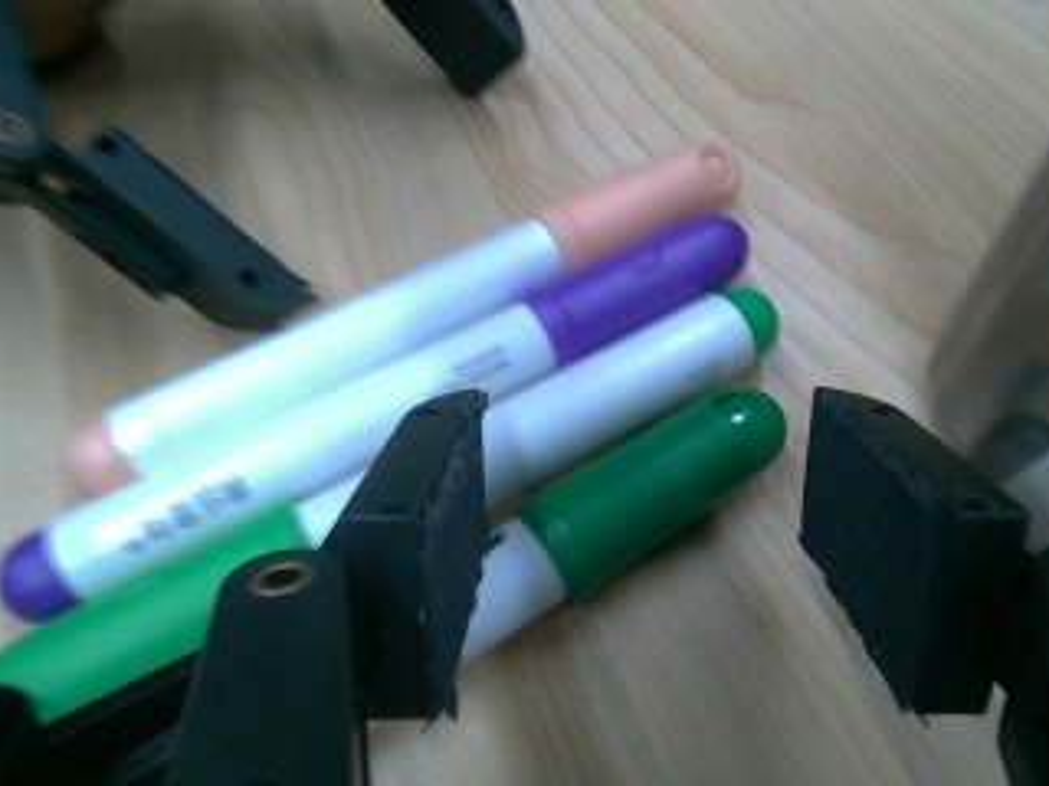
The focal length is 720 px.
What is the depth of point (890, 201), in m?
0.165
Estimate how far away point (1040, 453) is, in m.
0.112
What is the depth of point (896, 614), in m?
0.073
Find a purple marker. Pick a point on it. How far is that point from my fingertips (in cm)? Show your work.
Where the fingertips would meet: pixel (641, 435), depth ~ 11.2 cm
Purple marker: pixel (165, 515), depth ~ 10.4 cm
Ahead = object depth - fingertip depth = 10.4 - 11.2 = -0.8 cm
Right of the fingertips ~ -7.1 cm
Down from the fingertips ~ 1.2 cm
Distance = sqrt(ahead**2 + right**2 + down**2) = sqrt((-0.8)**2 + (-7.1)**2 + 1.2**2) = 7.2 cm
